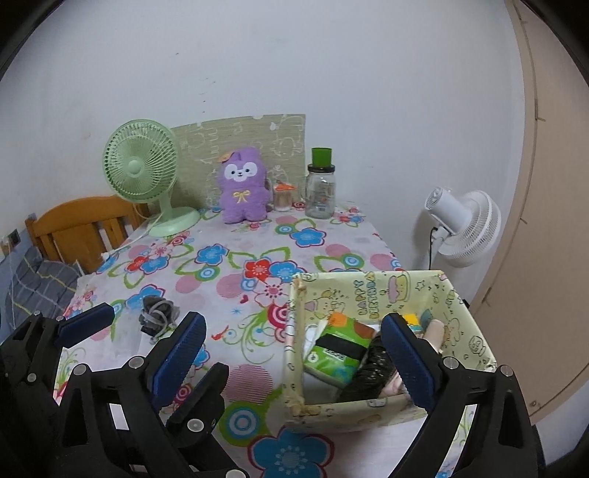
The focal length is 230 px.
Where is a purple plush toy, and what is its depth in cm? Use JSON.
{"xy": [243, 186], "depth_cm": 57.3}
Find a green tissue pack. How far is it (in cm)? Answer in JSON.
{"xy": [341, 349], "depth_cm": 21.3}
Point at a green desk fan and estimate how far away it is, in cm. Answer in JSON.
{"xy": [141, 167], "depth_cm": 41.3}
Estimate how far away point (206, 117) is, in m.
0.56
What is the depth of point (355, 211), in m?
0.65
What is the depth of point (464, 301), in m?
1.09
